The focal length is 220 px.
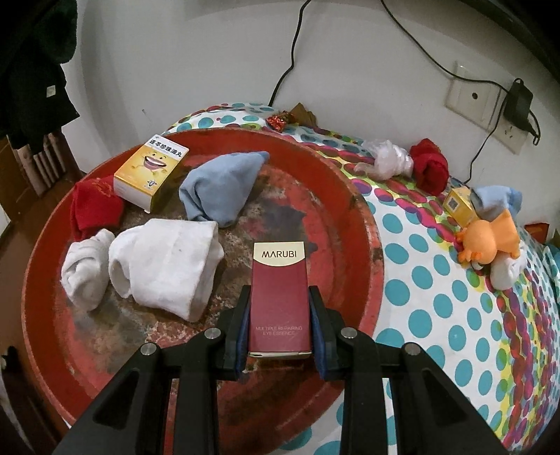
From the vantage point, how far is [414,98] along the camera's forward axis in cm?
23.2

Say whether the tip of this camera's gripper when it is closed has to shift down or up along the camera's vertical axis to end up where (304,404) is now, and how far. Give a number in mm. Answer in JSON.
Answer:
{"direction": "down", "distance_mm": 36}

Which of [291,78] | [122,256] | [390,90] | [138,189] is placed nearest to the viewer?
[122,256]

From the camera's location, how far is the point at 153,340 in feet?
0.387

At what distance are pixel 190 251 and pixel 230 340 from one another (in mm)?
66

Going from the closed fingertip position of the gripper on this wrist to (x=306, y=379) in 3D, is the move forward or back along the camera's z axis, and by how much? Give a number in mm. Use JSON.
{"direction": "back", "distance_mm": 29}

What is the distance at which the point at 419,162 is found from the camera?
0.229 metres

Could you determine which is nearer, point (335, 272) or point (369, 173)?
point (335, 272)

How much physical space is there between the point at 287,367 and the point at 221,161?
169mm

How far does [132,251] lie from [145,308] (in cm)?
4.9

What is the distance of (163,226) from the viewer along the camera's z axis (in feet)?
0.419

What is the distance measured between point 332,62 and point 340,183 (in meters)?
0.245

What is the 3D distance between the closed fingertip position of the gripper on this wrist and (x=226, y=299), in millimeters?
41

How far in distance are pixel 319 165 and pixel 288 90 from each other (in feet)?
0.757

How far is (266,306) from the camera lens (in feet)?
0.324

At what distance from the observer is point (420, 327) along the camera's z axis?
0.132m

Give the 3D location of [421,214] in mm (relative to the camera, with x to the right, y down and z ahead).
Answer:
(164, -27, 210)

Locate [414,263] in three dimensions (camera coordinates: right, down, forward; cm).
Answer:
(12.4, 2.3, 17.0)

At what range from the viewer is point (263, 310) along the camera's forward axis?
98 mm

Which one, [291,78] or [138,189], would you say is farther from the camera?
[291,78]

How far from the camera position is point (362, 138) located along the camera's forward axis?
329 mm

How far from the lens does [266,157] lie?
0.204 m

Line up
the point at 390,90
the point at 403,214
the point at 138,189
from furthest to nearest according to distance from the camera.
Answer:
the point at 390,90, the point at 403,214, the point at 138,189

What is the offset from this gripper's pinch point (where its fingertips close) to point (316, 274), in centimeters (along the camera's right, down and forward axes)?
(2.7, -0.9, 3.0)

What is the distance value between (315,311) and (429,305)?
12.2 cm

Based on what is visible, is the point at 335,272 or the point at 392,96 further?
the point at 392,96

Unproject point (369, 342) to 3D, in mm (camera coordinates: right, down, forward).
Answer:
(35, 40, 72)
